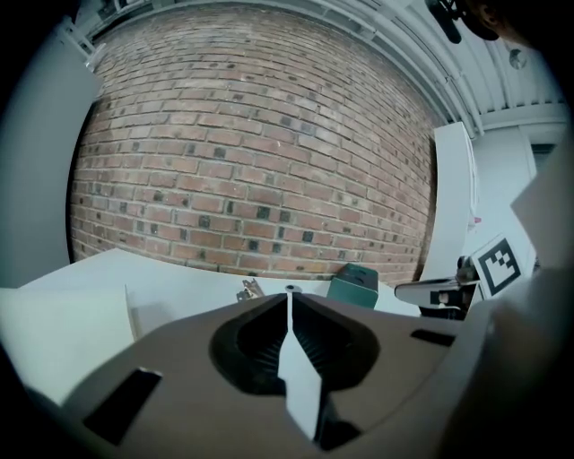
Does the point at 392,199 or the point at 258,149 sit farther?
the point at 392,199

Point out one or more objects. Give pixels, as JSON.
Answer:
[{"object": "clip", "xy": [249, 289]}]

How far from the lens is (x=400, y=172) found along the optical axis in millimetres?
599

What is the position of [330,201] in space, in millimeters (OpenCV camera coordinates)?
(164, -108, 510)

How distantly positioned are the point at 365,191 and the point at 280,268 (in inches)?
19.46

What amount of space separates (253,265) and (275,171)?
34.1 centimetres

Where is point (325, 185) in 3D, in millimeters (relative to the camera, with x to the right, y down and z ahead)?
(141, -168, 495)

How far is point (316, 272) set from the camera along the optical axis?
538 millimetres

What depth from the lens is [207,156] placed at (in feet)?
1.241

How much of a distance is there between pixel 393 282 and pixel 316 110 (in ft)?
3.383

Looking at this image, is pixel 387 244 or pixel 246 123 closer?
pixel 246 123

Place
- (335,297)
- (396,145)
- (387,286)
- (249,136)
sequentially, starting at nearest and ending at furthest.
1. (335,297)
2. (249,136)
3. (387,286)
4. (396,145)

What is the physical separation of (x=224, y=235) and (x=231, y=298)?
209 millimetres

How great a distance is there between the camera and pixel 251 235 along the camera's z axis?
0.453 m

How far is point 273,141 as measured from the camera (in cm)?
42.4

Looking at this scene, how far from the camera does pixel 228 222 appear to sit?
428 millimetres

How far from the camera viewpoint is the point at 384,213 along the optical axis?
0.596 meters

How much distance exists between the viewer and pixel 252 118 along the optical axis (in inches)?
15.45
